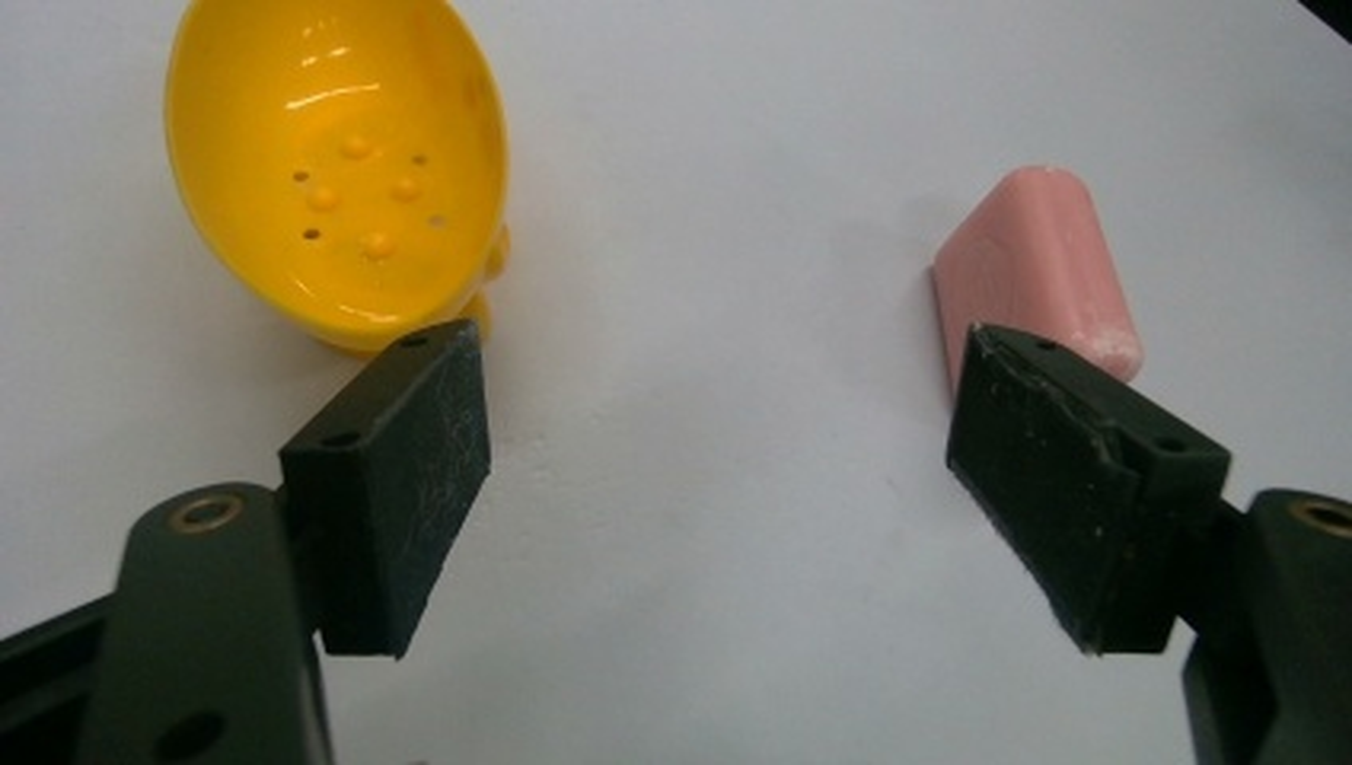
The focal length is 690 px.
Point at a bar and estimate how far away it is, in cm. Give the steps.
Location: (1037, 266)
Edge pixels: (937, 297), (1113, 267)
Apparent span = √((1113 - 937)² + (297 - 267)²) = 179 px
Actual span ≈ 5.6 cm
Distance = focal length × actual span / apparent span = 690 × 5.6 / 179 = 21.6 cm
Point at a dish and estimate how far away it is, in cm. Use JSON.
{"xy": [342, 157], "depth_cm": 19.2}
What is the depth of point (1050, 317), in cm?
19.0
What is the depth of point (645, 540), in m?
0.184
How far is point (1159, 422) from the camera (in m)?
0.076
